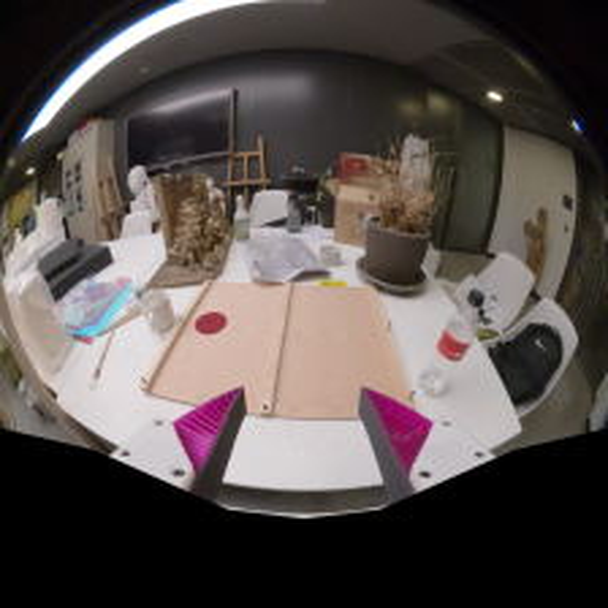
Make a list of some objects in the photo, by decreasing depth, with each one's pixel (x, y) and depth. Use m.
- white chair: [267, 204]; 1.901 m
- wall-mounted black television: [196, 126]; 1.823 m
- white chair: [137, 223]; 1.647 m
- clear plastic bottle: [294, 213]; 1.120 m
- clear plastic bottle: [242, 218]; 0.991 m
- cardboard box: [354, 204]; 0.959 m
- newspaper sheet: [280, 259]; 0.898 m
- white cup: [329, 256]; 0.853 m
- brown sculpture: [196, 234]; 0.763 m
- red disc: [210, 324]; 0.585 m
- wooden board: [297, 351]; 0.529 m
- white cup: [156, 308]; 0.507 m
- clear plastic bottle: [457, 337]; 0.335 m

